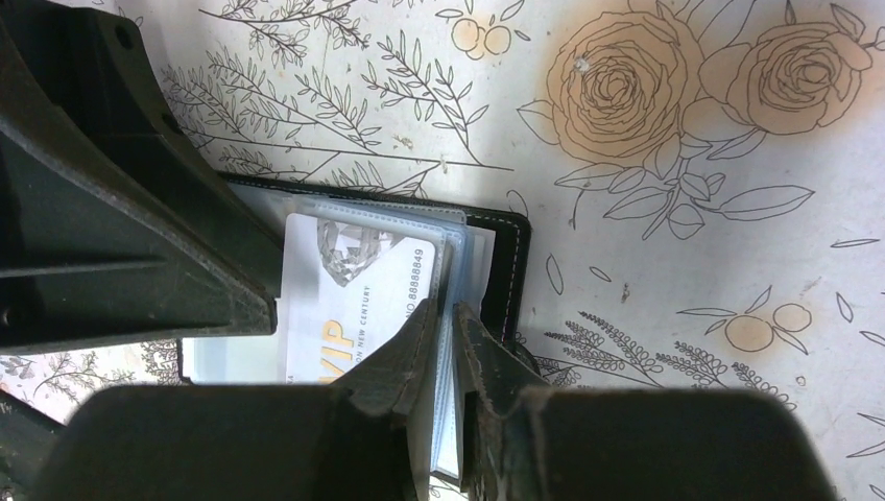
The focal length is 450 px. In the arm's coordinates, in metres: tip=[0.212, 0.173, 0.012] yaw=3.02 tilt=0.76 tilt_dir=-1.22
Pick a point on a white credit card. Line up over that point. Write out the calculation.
White credit card: at (358, 279)
Going straight down, the gripper lands at: (447, 308)
Gap right in the picture ≈ -0.031 m
Gap up in the picture ≈ 0.008 m
Picture right, in the arm's axes = (cos(yaw), sin(yaw)) = (cos(3.02), sin(3.02)) = (-0.993, 0.121)
Picture up, in the arm's axes = (-sin(yaw), cos(yaw)) = (-0.121, -0.993)
Move = gap right * picture right + gap up * picture up = -0.031 * (-0.993, 0.121) + 0.008 * (-0.121, -0.993) = (0.030, -0.012) m
New position = tip + move = (0.212, 0.173) + (0.030, -0.012) = (0.242, 0.161) m
Length of the move = sqrt(0.030^2 + (-0.012)^2) = 0.032 m
Already lined up (within 0.02 m)? 0.032 >= 0.02, so no
